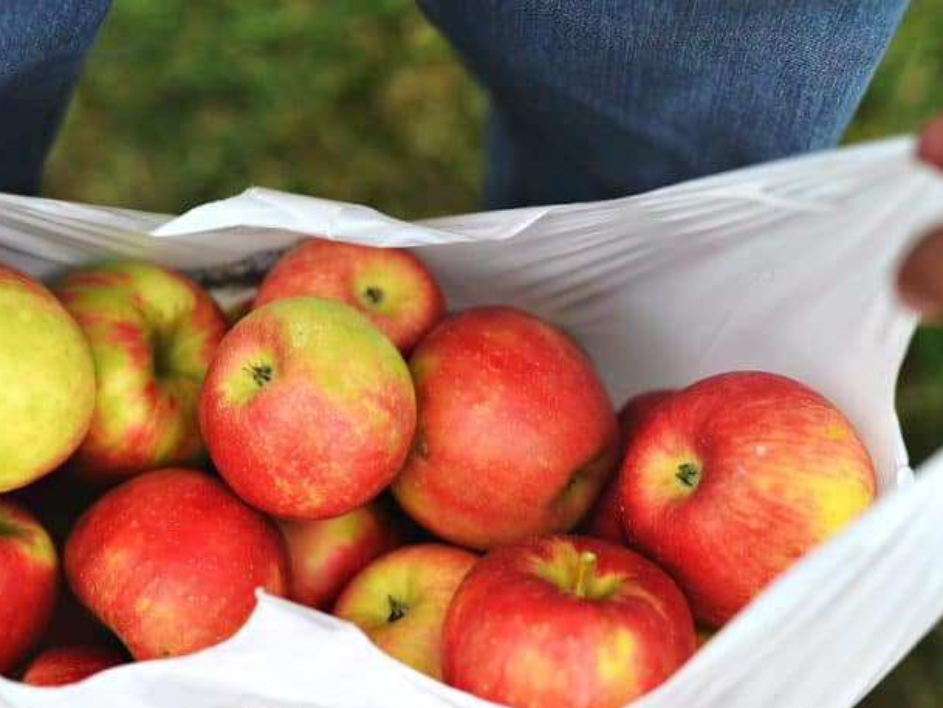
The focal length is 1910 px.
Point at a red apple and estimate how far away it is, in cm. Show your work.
Position in the image: (739, 484)
Endpoints: (643, 552), (841, 415)
Apparent size = sqrt((841 - 643)^2 + (552 - 415)^2) = 241 px
True size ≈ 7.4 cm
Distance = focal length * true size / apparent size = 1910 * 7.4 / 241 = 58.6 cm
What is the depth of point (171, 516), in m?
0.60
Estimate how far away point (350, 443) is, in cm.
58.8
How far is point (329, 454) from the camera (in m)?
0.59
